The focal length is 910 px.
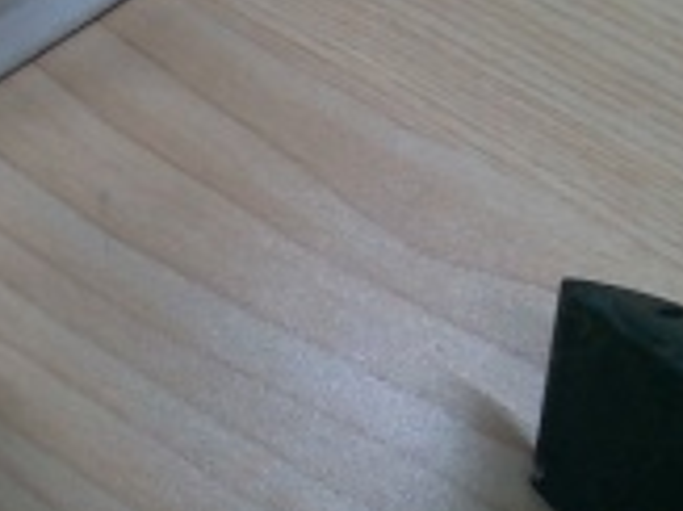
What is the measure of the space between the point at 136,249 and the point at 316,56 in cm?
4.3

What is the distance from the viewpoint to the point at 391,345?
4.82 inches

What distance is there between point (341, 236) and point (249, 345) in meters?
0.021

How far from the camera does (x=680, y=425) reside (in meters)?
0.080

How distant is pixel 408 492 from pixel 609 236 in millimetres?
47

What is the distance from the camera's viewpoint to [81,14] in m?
0.137

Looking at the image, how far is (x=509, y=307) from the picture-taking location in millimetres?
128

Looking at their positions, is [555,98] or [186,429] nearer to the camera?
[186,429]

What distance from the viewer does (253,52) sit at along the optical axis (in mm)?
141

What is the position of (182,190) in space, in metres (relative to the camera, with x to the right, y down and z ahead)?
(-0.023, -0.009, 0.128)

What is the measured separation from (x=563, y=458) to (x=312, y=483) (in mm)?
28

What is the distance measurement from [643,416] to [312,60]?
0.257 feet

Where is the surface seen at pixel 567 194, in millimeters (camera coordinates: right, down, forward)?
(30, -8, 137)

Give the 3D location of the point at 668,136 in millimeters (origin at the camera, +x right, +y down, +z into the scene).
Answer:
(45, -17, 145)

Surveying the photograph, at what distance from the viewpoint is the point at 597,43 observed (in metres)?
0.152

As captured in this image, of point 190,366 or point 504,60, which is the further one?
point 504,60

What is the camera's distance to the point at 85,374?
0.113 m

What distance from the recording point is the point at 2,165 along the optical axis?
0.125m

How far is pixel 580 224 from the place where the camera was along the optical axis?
0.136 metres

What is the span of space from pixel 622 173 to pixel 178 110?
0.063 m
